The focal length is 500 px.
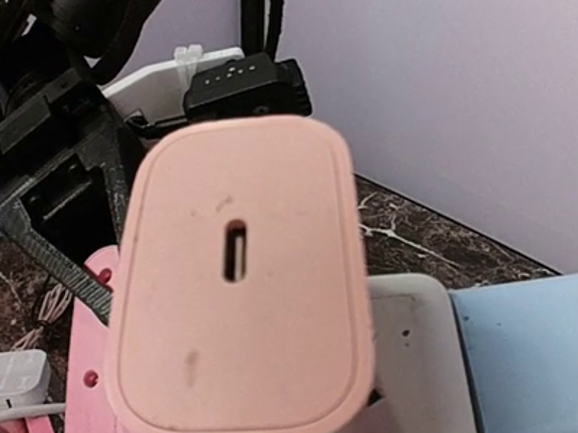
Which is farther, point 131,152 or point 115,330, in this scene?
point 131,152

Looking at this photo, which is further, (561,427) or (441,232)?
(441,232)

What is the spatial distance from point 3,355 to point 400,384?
344mm

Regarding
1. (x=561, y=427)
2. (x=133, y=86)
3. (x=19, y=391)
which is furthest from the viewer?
(x=19, y=391)

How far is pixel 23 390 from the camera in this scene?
0.28 m

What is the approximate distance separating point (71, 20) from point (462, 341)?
23.3 cm

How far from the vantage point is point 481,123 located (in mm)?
589

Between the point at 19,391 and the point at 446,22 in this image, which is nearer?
the point at 19,391

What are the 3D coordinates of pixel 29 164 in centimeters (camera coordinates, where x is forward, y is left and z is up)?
(18.7, 10.8, 2.3)

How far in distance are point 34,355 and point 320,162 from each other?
34.7 centimetres

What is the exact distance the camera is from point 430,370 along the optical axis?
0.09m

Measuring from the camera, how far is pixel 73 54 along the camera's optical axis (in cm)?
23.5

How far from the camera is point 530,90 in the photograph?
524 millimetres

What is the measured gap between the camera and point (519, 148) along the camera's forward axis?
562 mm

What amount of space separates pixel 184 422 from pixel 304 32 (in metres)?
0.78

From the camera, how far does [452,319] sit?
3.69 inches

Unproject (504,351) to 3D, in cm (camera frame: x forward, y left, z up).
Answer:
(9.5, -4.5, -2.8)

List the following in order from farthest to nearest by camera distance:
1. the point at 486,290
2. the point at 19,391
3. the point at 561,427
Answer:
the point at 19,391 > the point at 486,290 > the point at 561,427

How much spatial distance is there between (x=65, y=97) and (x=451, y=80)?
0.53 m

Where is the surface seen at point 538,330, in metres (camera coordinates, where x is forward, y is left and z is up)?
(0.097, -0.054, -0.025)

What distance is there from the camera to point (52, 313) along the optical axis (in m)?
0.45

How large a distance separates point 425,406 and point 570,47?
53.1 centimetres

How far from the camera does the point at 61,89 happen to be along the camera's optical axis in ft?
0.61
